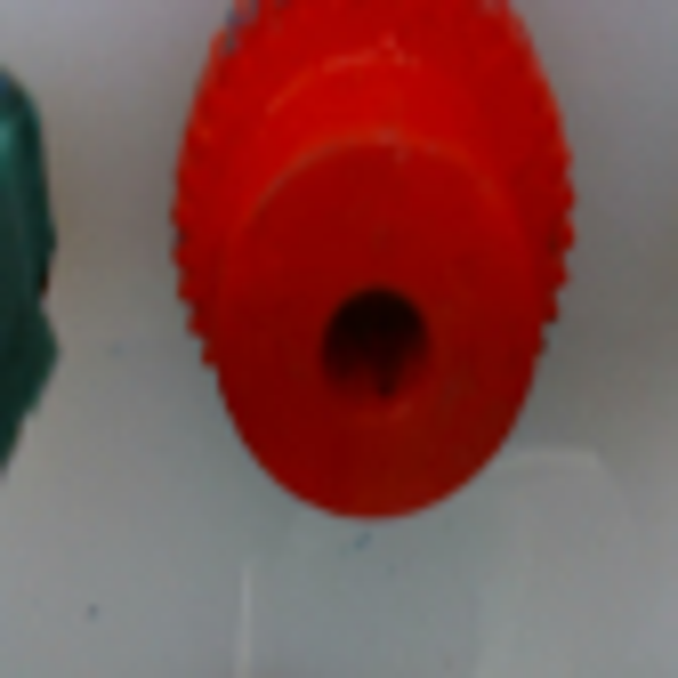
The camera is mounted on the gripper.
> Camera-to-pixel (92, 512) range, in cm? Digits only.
27.3
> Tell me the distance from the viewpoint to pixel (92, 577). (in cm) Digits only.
28.9
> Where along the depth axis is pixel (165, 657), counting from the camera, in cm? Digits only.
31.0
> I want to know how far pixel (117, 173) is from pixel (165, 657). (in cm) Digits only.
25.7
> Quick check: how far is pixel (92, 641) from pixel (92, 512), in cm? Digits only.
9.2
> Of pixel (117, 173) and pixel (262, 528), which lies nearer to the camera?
pixel (117, 173)
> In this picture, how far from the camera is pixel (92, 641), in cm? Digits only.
30.4
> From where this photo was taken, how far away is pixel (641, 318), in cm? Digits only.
23.5
